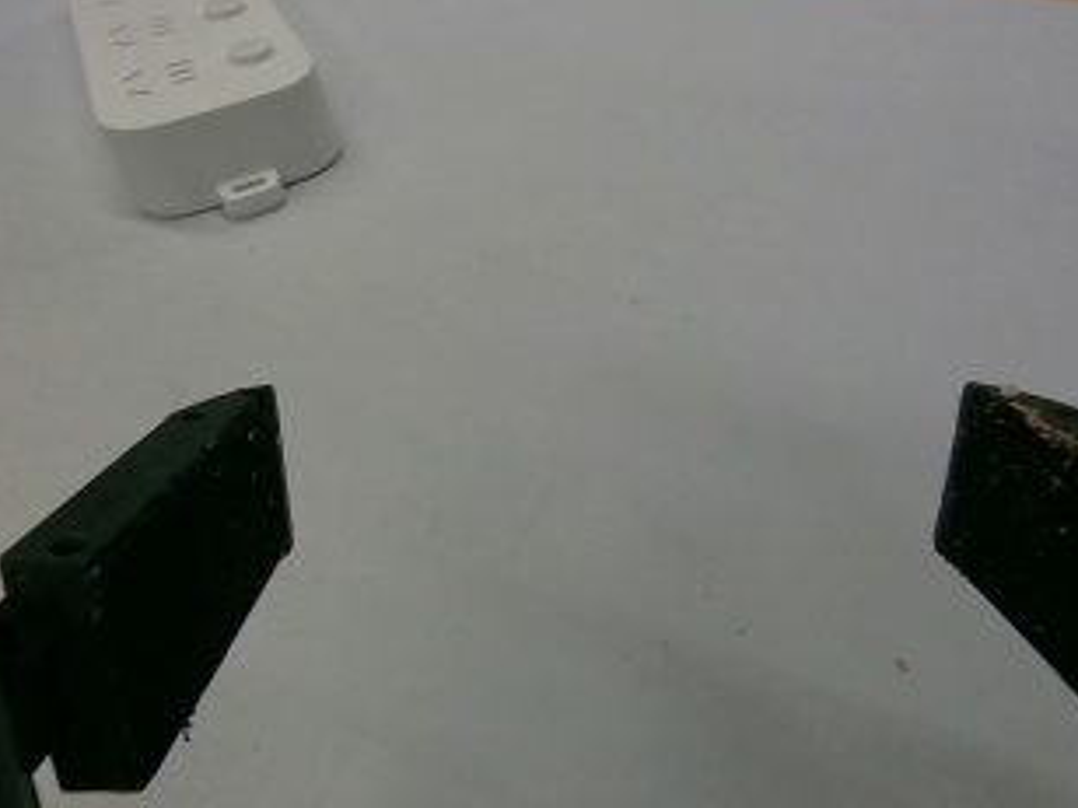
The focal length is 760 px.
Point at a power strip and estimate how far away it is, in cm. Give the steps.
Position in the image: (201, 68)
Edges: (92, 107), (311, 58)
Span in the image = √((311 − 92)² + (107 − 58)²) = 224 px
Real span ≈ 6.7 cm
Distance = focal length × real span ÷ span in the image = 760 × 6.7 ÷ 224 = 22.7 cm
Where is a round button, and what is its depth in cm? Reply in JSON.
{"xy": [250, 50], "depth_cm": 24.5}
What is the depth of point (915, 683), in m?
0.131
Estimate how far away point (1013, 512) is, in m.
0.083
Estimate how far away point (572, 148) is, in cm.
25.4
